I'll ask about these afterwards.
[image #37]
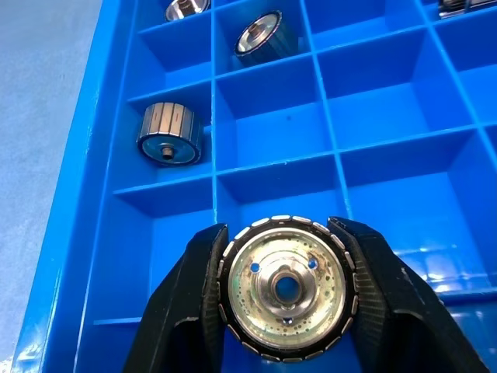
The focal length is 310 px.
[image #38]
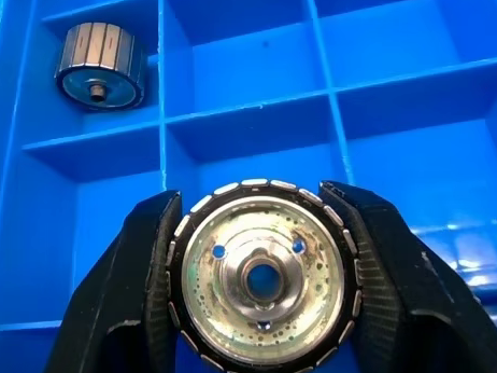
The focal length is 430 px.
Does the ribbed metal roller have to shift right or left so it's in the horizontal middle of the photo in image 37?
right
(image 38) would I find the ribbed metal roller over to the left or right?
left
